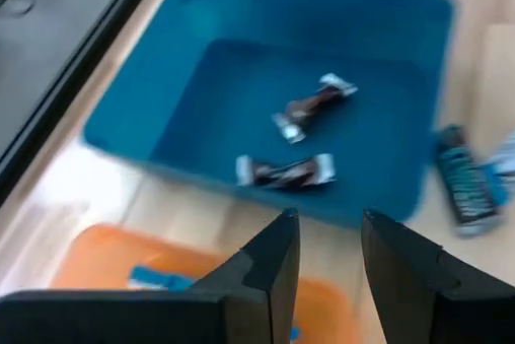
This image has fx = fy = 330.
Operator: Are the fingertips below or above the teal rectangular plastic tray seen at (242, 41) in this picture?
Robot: below
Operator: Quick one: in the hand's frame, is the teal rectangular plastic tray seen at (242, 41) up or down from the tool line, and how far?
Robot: up 0.060 m
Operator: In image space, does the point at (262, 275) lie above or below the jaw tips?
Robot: below
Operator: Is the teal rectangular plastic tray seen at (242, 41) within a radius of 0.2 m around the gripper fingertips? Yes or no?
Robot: no
